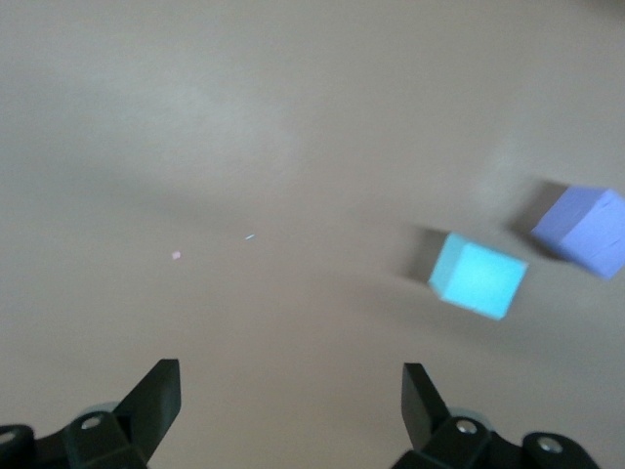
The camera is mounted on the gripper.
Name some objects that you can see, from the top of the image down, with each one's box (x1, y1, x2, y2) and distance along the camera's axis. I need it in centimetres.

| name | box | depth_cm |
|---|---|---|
| purple cube | [531, 187, 625, 279] | 34.5 |
| light blue cube | [429, 233, 527, 320] | 35.9 |

